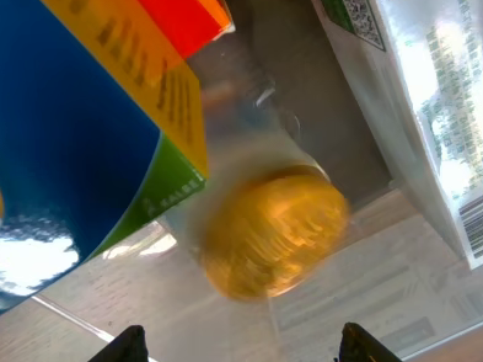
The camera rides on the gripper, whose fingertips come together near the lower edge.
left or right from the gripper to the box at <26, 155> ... left
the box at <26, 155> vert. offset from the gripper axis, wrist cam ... 54 mm up
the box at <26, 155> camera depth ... 54 mm
